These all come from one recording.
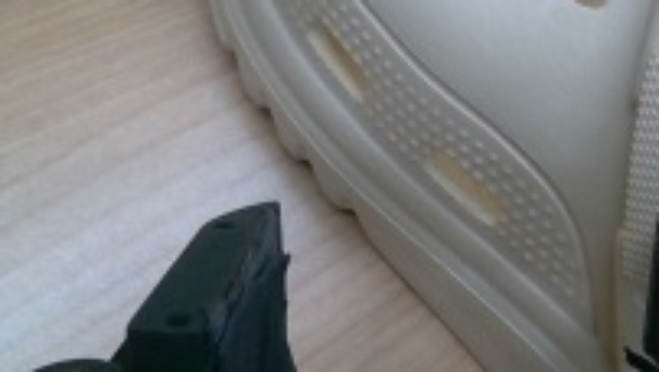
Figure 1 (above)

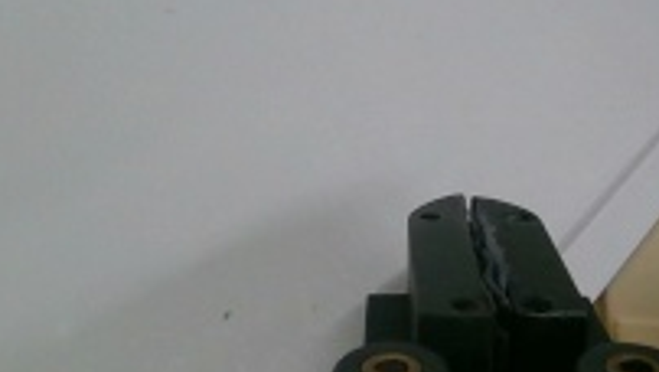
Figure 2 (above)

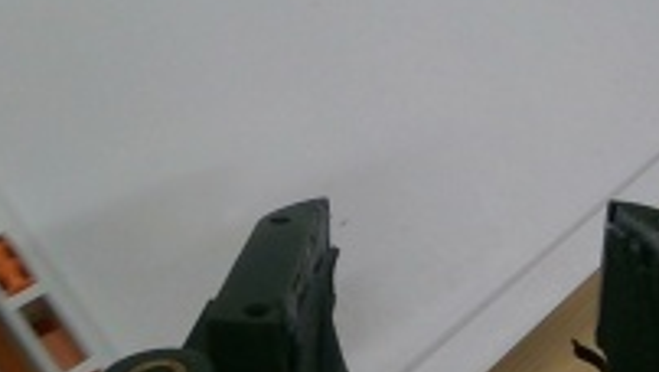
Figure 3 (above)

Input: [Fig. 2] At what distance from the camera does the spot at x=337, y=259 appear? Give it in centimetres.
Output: 10.9 cm
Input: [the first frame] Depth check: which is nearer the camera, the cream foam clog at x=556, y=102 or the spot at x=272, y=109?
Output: the cream foam clog at x=556, y=102
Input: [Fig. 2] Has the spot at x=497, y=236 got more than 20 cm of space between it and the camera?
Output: no
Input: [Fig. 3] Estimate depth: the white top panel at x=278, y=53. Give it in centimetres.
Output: 15.3 cm
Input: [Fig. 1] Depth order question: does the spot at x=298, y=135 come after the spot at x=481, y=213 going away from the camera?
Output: yes
